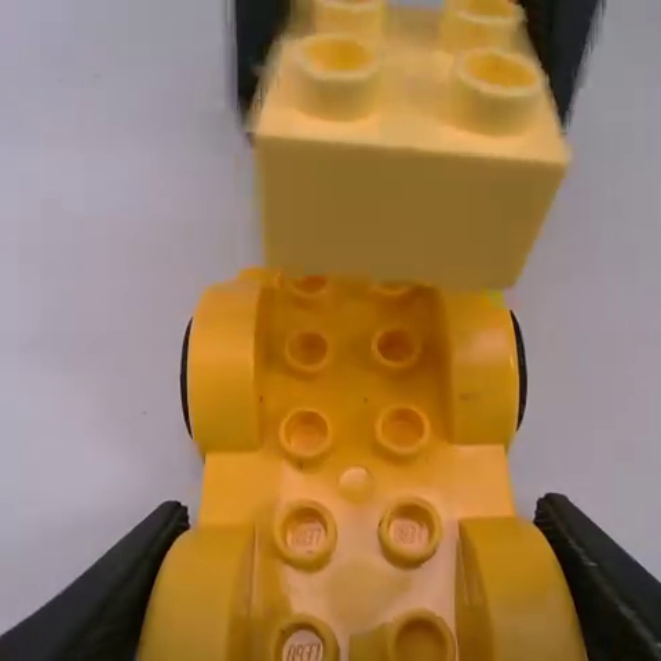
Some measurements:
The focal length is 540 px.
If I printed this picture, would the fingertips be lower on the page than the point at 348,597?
no
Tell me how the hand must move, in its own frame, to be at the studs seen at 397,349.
right: 0.6 centimeters; up: 2.6 centimeters; forward: 1.9 centimeters
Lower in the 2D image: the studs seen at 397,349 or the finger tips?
the finger tips
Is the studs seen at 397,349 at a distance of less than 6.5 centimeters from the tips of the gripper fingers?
yes
